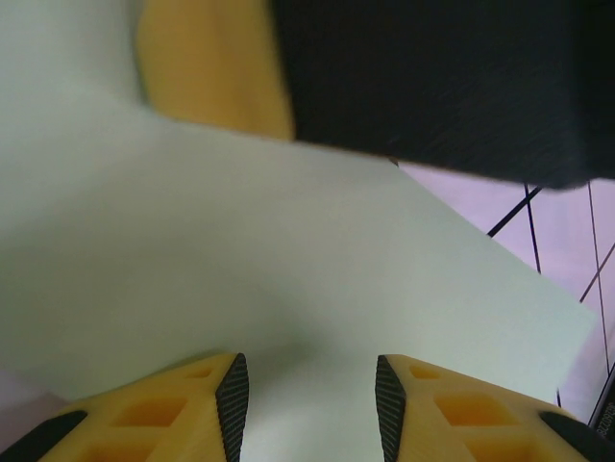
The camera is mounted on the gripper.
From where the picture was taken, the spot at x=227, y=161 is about 4 inches away.
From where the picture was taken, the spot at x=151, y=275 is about 3 inches away.
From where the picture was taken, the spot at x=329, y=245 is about 5 inches away.
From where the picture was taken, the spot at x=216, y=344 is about 4 inches away.
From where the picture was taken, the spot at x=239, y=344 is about 4 inches away.
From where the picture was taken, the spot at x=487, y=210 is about 7 inches away.
